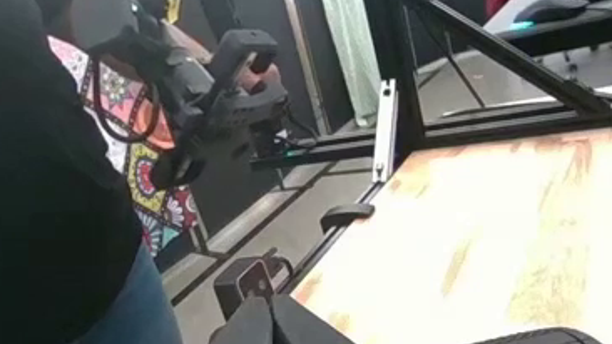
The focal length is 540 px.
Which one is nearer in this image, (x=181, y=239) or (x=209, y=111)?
(x=209, y=111)

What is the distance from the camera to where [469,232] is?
1.771 feet

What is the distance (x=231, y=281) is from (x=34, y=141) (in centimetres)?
23.6

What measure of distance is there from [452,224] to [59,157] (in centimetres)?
39.7

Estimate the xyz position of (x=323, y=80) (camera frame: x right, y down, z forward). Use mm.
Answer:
(97, -588, 3682)

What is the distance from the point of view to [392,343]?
0.404 meters

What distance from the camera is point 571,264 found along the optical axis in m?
0.448

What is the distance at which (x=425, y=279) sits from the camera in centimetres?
47.9

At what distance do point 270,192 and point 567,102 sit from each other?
8.775ft

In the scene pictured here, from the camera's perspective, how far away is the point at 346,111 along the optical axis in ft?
12.456

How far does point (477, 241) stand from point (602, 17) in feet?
2.393

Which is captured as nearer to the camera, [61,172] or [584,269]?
[584,269]

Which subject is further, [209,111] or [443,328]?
[209,111]

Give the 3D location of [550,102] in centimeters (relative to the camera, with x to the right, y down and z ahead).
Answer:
(31.8, -8.9, 78.7)

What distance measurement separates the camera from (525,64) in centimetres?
72.4

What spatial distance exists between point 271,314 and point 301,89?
11.698ft

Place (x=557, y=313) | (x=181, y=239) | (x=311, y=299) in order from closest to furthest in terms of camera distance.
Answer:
(x=557, y=313)
(x=311, y=299)
(x=181, y=239)

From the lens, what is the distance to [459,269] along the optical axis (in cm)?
48.1

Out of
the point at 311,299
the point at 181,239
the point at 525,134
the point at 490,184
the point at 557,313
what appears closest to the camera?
the point at 557,313

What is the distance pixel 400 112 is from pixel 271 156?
248 mm

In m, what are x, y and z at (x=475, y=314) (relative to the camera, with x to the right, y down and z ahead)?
(0.122, 0.105, 0.413)

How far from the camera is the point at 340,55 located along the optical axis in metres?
3.733

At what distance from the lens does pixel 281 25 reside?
3508 millimetres
